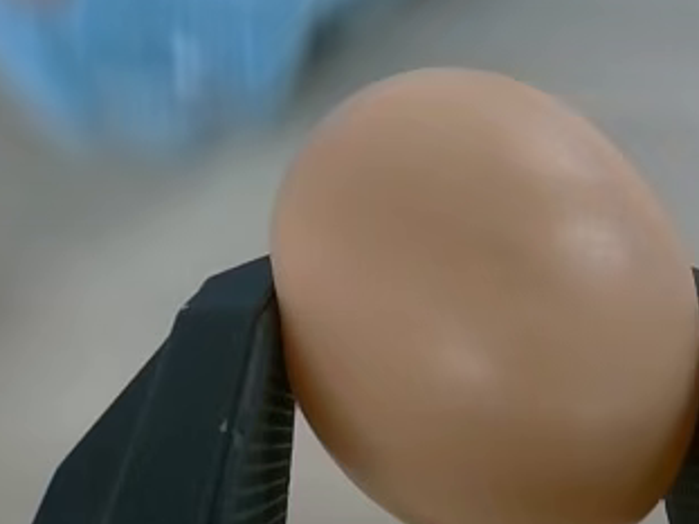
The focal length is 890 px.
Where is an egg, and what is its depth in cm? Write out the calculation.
Position in the image: (484, 270)
Opposite edges: (283, 344), (693, 286)
Size in the image = √((693 − 283)² + (344 − 286)²) = 414 px
Real size ≈ 3.8 cm
Distance = focal length × real size ÷ size in the image = 890 × 3.8 ÷ 414 = 8.2 cm
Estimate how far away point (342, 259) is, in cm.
8.1
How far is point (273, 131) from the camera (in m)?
0.16
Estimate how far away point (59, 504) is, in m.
0.06
